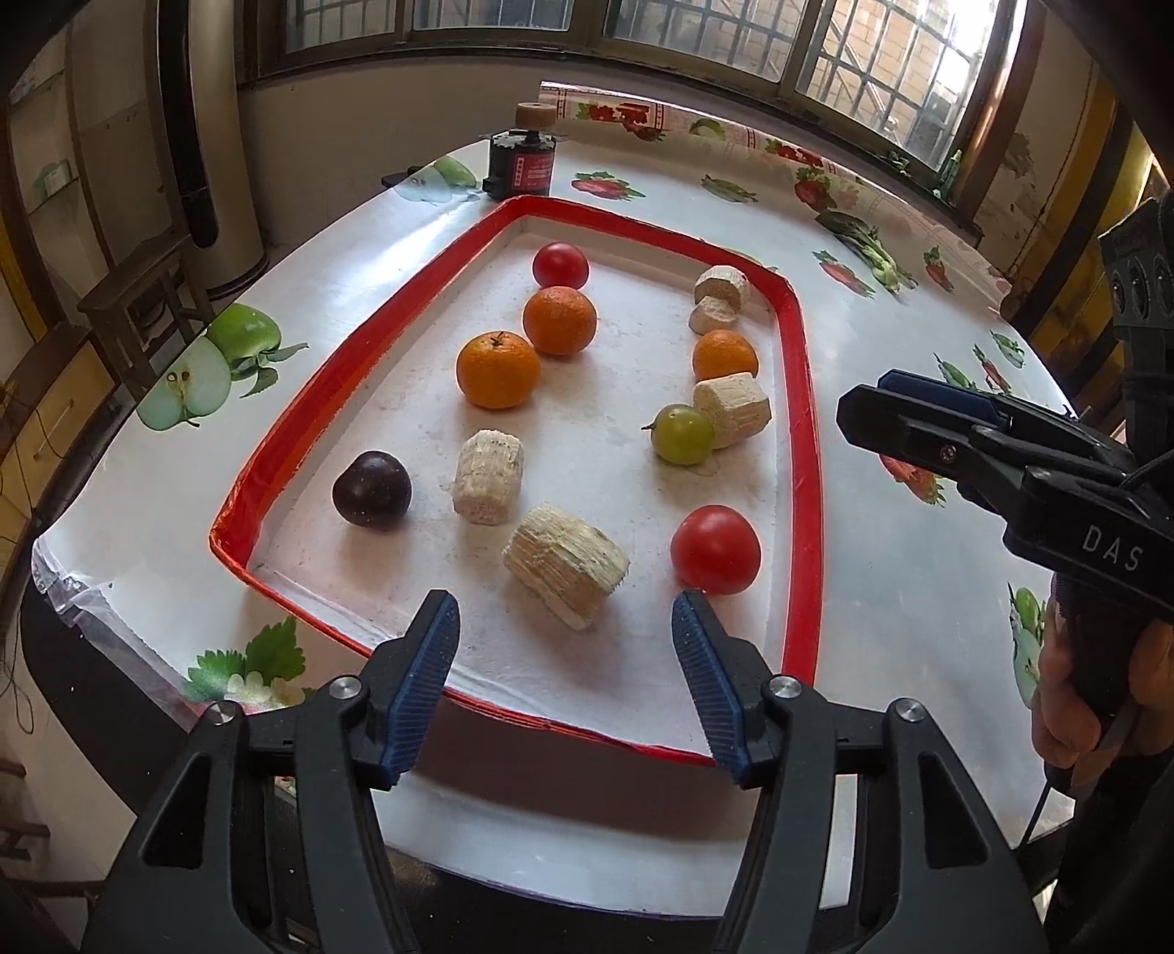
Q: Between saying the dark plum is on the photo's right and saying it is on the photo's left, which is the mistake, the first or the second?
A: the first
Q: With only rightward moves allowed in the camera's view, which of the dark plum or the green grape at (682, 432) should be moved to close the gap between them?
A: the dark plum
